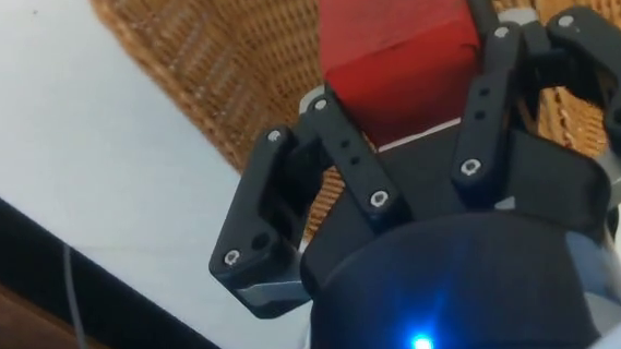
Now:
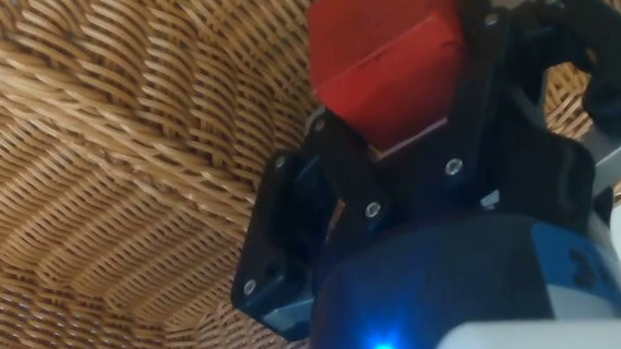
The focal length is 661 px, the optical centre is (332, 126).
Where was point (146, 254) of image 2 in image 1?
hidden
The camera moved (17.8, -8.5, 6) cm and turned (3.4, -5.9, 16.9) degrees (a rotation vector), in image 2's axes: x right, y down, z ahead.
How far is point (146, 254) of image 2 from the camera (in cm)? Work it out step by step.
Same point in image 1: hidden, so can't triangulate
Depth ≈ 39.9 cm
